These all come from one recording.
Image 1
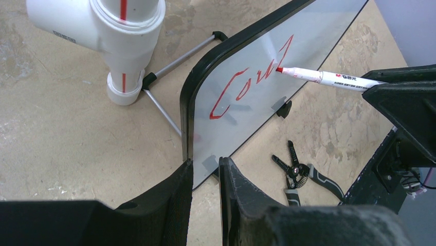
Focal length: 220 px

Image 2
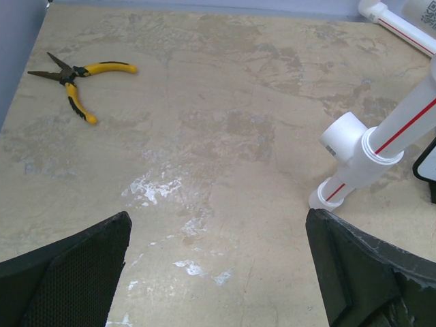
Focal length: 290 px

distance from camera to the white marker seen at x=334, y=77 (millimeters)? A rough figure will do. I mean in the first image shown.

160 millimeters.

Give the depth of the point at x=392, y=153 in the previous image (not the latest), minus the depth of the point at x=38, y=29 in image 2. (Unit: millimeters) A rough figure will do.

-74 millimeters.

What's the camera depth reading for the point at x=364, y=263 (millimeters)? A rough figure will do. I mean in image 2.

85 millimeters.

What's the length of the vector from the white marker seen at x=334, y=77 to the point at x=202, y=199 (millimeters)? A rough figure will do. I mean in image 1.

213 millimeters.

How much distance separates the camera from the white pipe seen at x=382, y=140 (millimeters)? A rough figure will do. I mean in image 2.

198 millimeters.

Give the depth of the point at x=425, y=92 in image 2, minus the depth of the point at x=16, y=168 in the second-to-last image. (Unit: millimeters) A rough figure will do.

-65 millimeters.

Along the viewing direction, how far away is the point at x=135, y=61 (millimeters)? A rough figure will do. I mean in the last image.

489 millimeters.

